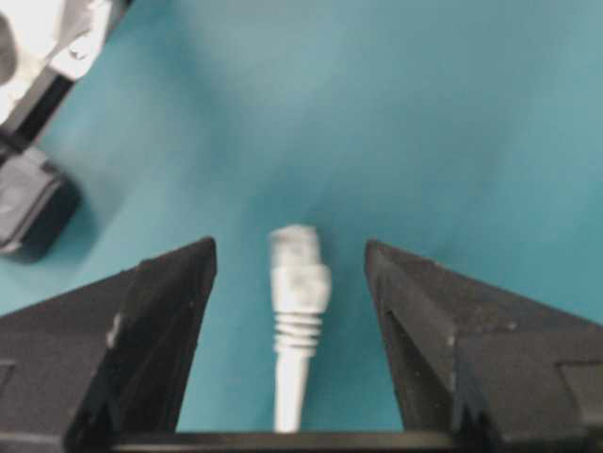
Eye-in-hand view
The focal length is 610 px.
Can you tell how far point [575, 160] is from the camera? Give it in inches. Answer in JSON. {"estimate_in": 7.8}
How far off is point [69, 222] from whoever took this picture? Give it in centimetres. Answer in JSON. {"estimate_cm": 19.0}
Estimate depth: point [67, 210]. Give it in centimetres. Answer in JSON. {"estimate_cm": 18.7}
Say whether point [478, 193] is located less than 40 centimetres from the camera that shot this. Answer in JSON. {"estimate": true}
